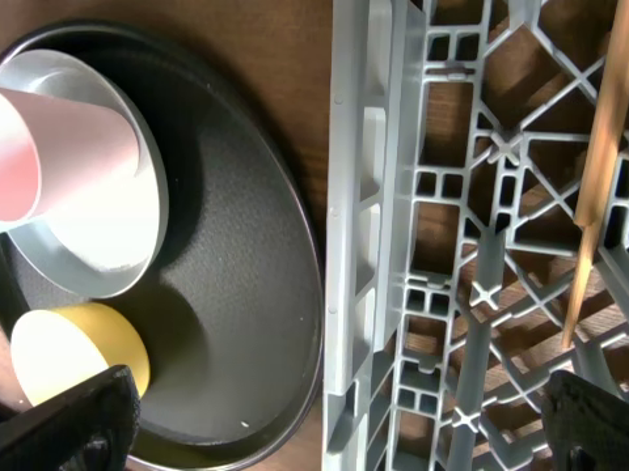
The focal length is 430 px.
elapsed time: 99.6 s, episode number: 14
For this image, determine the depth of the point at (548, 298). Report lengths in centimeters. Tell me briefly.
I'd say 20.5 centimeters.

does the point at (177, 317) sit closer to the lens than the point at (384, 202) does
no

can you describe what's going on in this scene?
a dark round pan or tray sits on a brown wooden surface, with a pink cup, a yellow cup and a silver-grey bowl in it. next to it is a grey plastic rack with an open lattice, and a thin wooden stick lies across it. two black gripper fingertips show at the bottom corners.

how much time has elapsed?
99.6 s

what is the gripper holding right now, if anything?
nothing, it looks empty

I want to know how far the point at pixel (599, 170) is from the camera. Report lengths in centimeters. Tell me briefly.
Depth: 18.0 centimeters.

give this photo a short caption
cups and a bowl in a dark pan beside a grey rack

